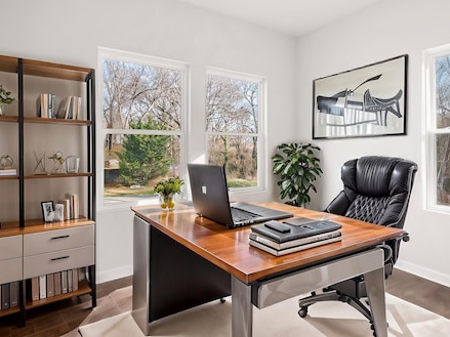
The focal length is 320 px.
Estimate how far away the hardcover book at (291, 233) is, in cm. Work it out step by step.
Endpoints: (253, 232), (340, 225)
True size ≈ 37.7 cm
Size in pixels = √((340 − 253)² + (232 − 225)²) = 87 px
Distance = focal length × true size ÷ size in pixels = 320 × 37.7 ÷ 87 = 138.7 cm
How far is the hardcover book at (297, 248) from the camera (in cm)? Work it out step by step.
Endpoints: (248, 243), (341, 241)
True size ≈ 37.7 cm
Size in pixels = √((341 − 248)² + (243 − 241)²) = 93 px
Distance = focal length × true size ÷ size in pixels = 320 × 37.7 ÷ 93 = 129.7 cm
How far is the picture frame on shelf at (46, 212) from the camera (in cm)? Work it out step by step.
Endpoints: (47, 200), (49, 222)
True size ≈ 16.5 cm
Size in pixels = √((49 − 47)² + (222 − 200)²) = 22 px
Distance = focal length × true size ÷ size in pixels = 320 × 16.5 ÷ 22 = 240.0 cm
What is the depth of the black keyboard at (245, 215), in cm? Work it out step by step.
Endpoints: (230, 209), (257, 216)
True size ≈ 16.2 cm
Size in pixels = √((257 − 230)² + (216 − 209)²) = 28 px
Distance = focal length × true size ÷ size in pixels = 320 × 16.2 ÷ 28 = 185.1 cm
